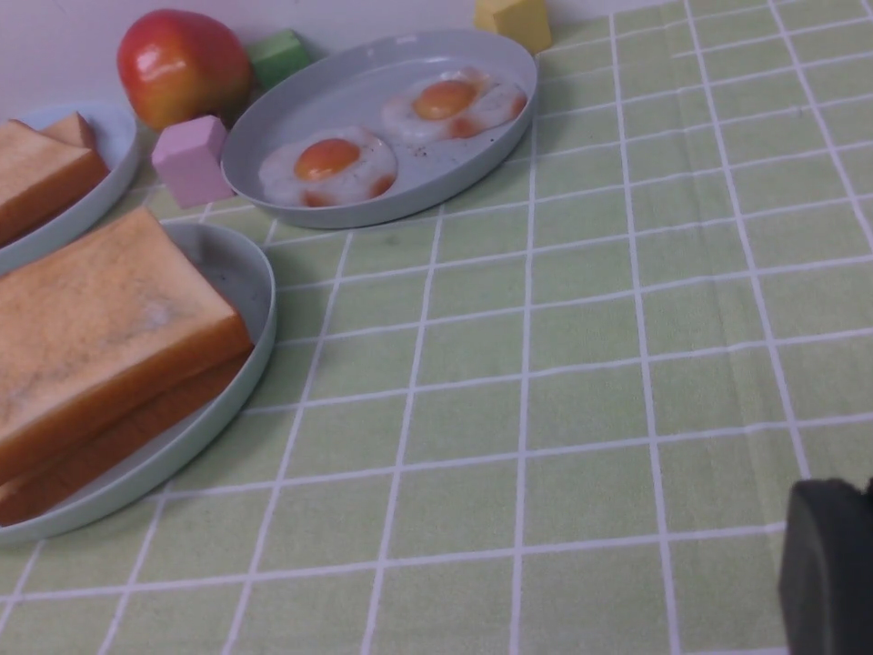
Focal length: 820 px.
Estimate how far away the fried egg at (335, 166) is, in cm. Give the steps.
Actual size ≈ 8.2 cm
Edge pixels: (259, 177), (394, 159)
Size in the image = sqrt((394 - 259)^2 + (177 - 159)^2) = 136 px
Depth = focal length * actual size / size in the image = 820 * 8.2 / 136 = 49.4 cm
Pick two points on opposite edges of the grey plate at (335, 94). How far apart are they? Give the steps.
Actual size ≈ 18.6 cm
Edge pixels: (226, 179), (537, 83)
Size in the image = sqrt((537 - 226)^2 + (179 - 83)^2) = 325 px
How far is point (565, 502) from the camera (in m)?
0.28
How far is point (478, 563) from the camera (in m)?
0.28
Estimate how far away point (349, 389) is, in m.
0.35
